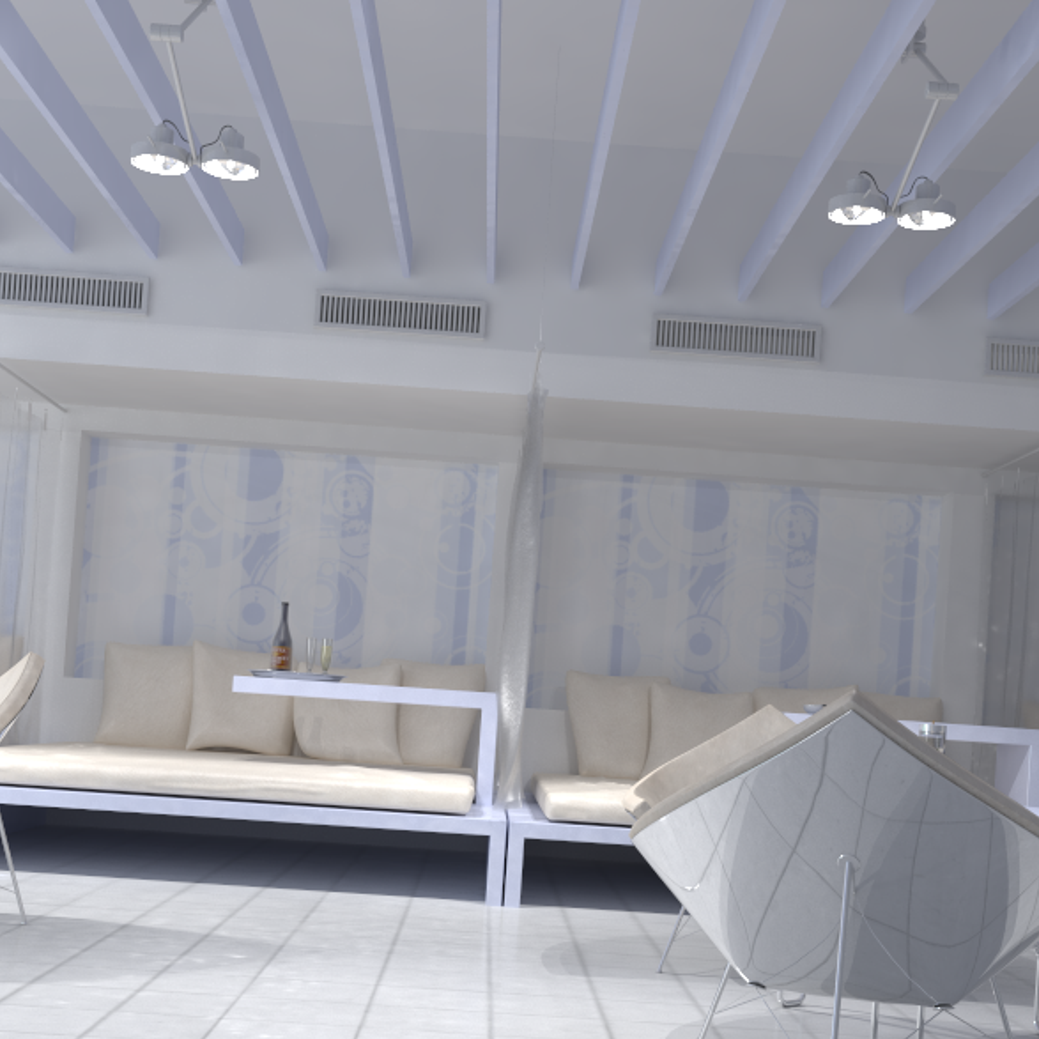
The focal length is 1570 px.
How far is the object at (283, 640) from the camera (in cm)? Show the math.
Edge pixels: (283, 601), (281, 670)
True size ≈ 28.6 cm
Apparent size = √((283 - 281)² + (670 - 601)²) = 69 px
Distance from the camera = focal length × true size / apparent size = 1570 × 28.6 / 69 = 650.8 cm
